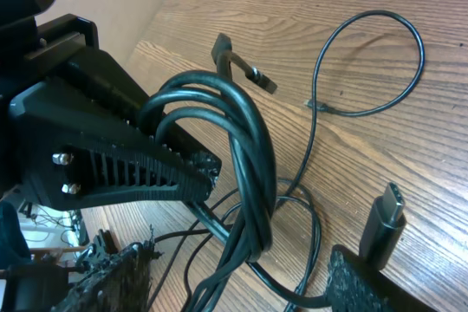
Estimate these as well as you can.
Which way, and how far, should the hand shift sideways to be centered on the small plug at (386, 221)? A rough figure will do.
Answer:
4 centimetres right
